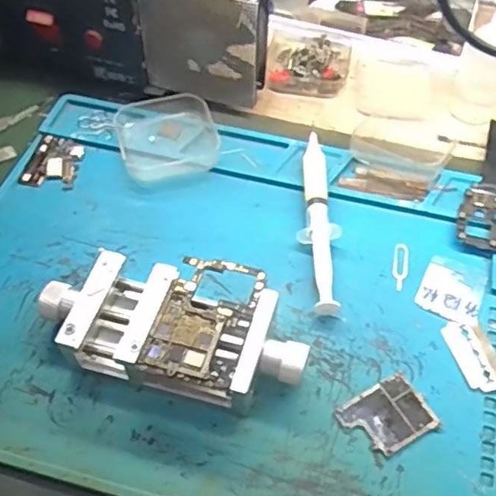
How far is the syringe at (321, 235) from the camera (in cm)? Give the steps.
Opposite edges: (316, 133), (314, 312)
Physical size ~ 10.8 cm
Size in the image = sqrt((316 - 314)**2 + (312 - 133)**2) = 179 px
Focal length ~ 590 px
Distance = focal length * physical size / size in the image = 590 * 10.8 / 179 = 35.6 cm
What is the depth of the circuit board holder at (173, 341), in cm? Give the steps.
Opposite edges: (43, 287), (308, 359)
Physical size ~ 14.2 cm
Size in the image = sqrt((308 - 43)**2 + (359 - 287)**2) = 275 px
Distance = focal length * physical size / size in the image = 590 * 14.2 / 275 = 30.5 cm
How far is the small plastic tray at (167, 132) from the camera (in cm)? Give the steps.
Opposite edges: (119, 149), (217, 129)
Physical size ~ 6.7 cm
Size in the image = sqrt((217 - 119)**2 + (149 - 129)**2) = 100 px
Distance = focal length * physical size / size in the image = 590 * 6.7 / 100 = 39.5 cm
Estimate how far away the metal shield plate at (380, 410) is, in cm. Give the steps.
Opposite edges: (343, 427), (411, 386)
Physical size ~ 4.0 cm
Size in the image = sqrt((411 - 343)**2 + (427 - 386)**2) = 79 px
Distance = focal length * physical size / size in the image = 590 * 4.0 / 79 = 29.9 cm
